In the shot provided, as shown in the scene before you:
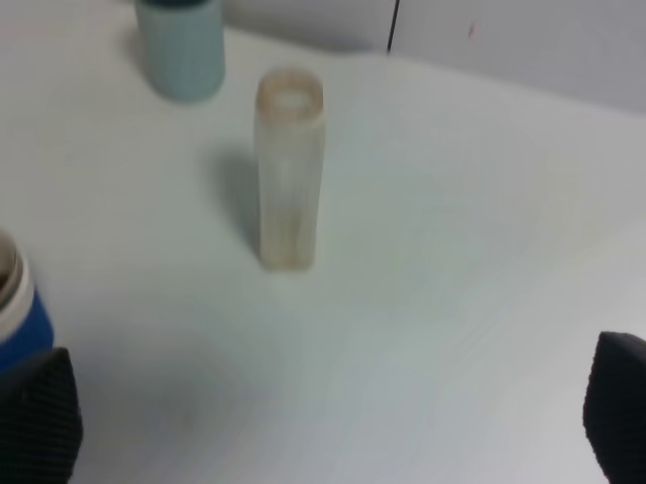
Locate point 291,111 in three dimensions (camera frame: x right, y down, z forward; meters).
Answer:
(-0.017, -0.077, 0.351)

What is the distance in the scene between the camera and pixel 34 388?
3.91 inches

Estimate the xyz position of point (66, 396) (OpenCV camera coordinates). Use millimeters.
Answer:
(-46, 27, 111)

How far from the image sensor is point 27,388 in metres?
0.098

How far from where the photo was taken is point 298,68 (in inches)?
24.67

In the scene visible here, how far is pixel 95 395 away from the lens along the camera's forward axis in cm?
39.2

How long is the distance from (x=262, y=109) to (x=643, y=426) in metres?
0.281

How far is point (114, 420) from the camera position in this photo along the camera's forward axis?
38.2 cm

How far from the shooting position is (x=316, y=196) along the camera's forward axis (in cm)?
42.1

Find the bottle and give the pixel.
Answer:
[290,171]

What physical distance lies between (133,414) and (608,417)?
328 millimetres

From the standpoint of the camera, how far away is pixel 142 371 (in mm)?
403

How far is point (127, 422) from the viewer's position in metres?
0.382

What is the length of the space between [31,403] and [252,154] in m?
0.457
